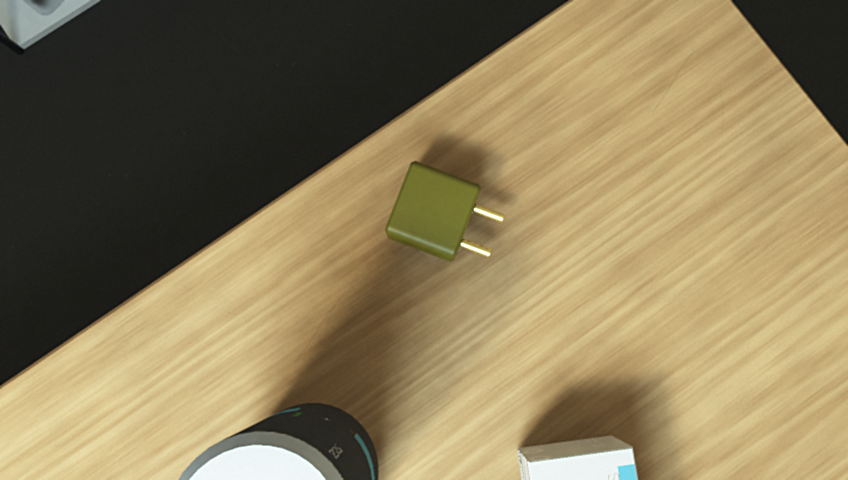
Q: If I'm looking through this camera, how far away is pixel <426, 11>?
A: Pixel <426, 11> has a depth from the camera of 1308mm.
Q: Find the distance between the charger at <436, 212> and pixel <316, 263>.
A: The distance of the charger at <436, 212> from pixel <316, 263> is about 71mm.
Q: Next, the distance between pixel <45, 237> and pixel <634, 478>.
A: The Euclidean distance from pixel <45, 237> to pixel <634, 478> measures 1201mm.
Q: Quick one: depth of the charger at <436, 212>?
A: The depth of the charger at <436, 212> is 354mm.
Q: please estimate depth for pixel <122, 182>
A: Pixel <122, 182> is at a depth of 1268mm.
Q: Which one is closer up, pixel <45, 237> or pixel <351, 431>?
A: Between pixel <45, 237> and pixel <351, 431>, the one that comes first in depth is pixel <351, 431>.
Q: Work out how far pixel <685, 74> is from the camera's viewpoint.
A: The distance between the lens and pixel <685, 74> is 389mm.
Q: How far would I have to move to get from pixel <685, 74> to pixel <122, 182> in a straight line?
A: The Euclidean distance from pixel <685, 74> to pixel <122, 182> measures 1104mm.
